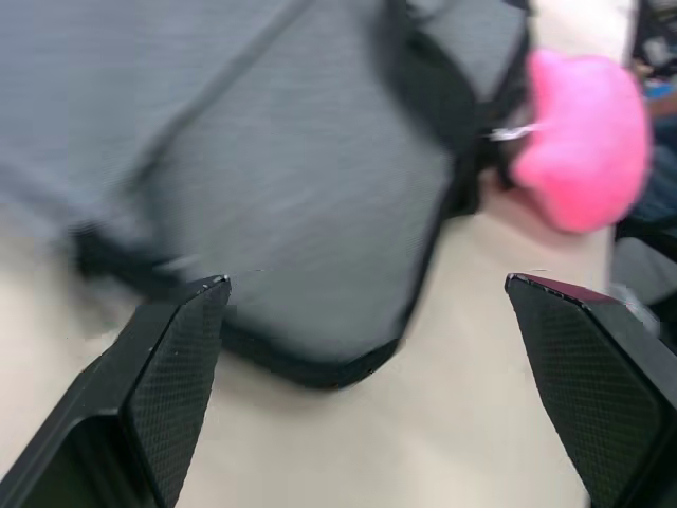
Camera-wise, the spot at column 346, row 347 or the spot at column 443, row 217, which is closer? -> the spot at column 346, row 347
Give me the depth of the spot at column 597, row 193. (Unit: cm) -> around 23.0 cm
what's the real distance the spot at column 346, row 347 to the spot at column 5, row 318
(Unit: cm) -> around 10.9 cm
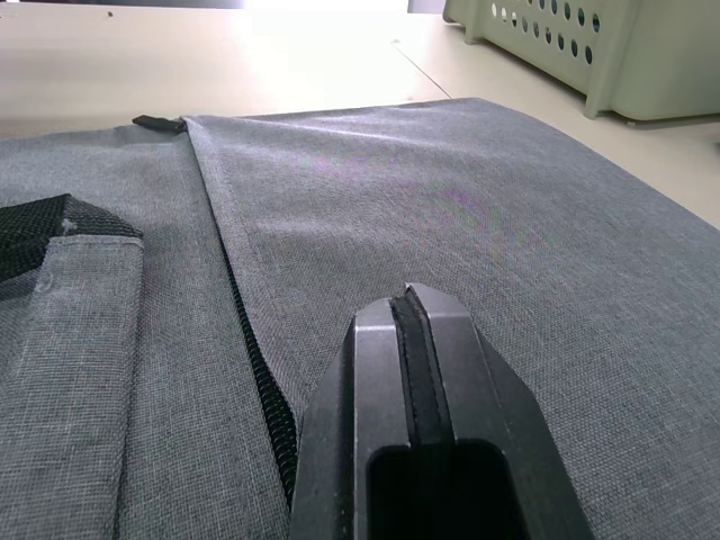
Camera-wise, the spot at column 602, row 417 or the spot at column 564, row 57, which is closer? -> the spot at column 602, row 417
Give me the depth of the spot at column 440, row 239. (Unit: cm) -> around 13.8 cm
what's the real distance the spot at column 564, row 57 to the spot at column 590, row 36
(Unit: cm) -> around 3.3 cm
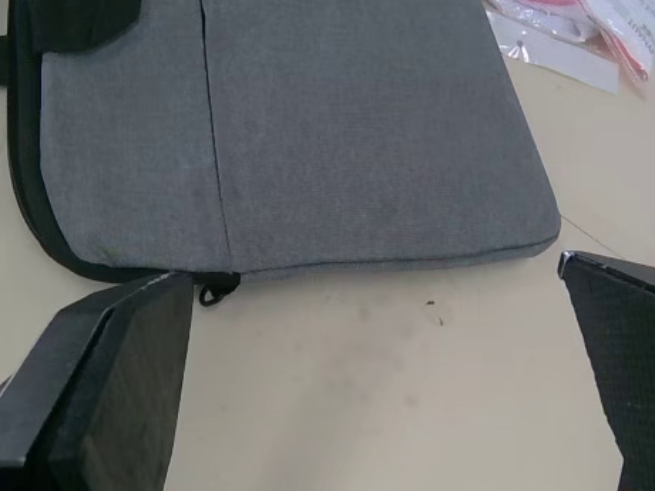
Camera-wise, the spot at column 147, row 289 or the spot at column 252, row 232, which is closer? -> the spot at column 147, row 289
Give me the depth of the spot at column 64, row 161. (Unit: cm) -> around 23.1 cm
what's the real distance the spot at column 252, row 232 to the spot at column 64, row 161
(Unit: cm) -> around 8.4 cm
